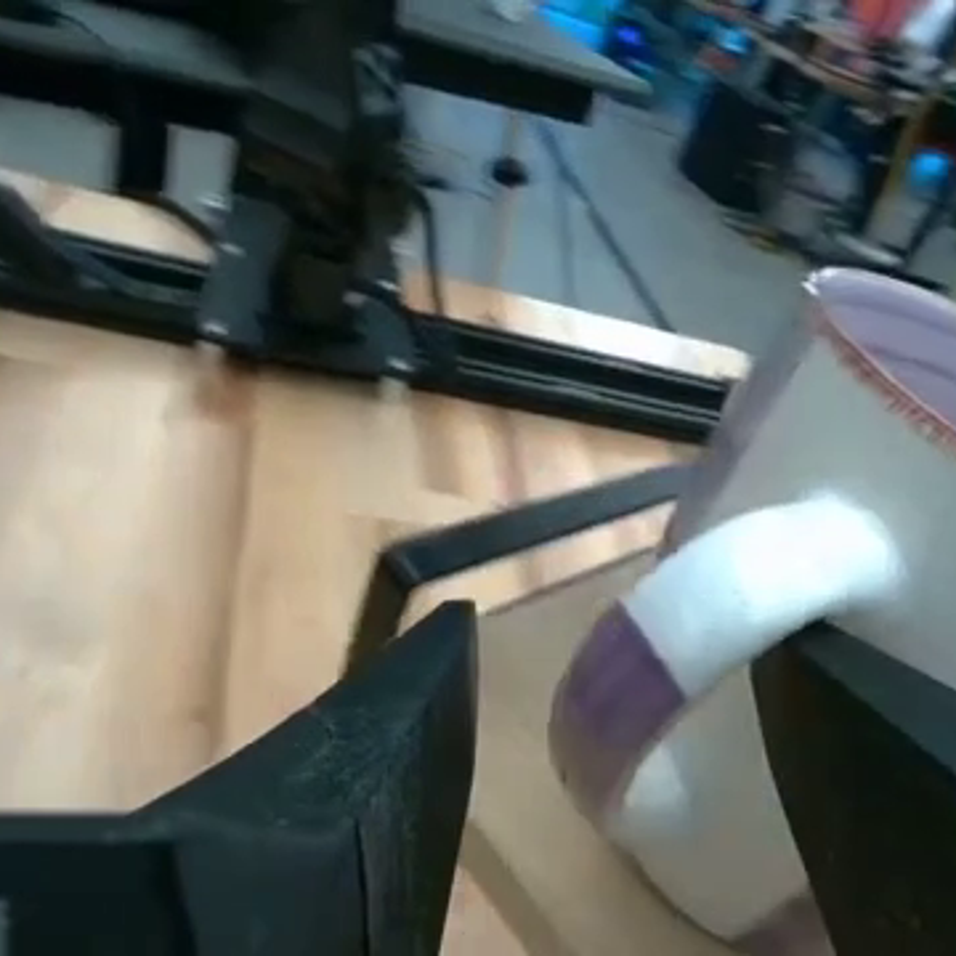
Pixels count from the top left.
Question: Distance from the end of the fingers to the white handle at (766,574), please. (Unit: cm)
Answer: My estimate: 2.2 centimetres.

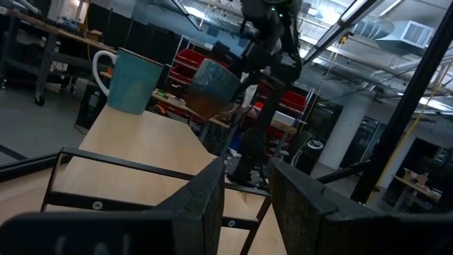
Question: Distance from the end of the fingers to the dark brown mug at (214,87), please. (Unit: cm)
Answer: My estimate: 39.1 centimetres.

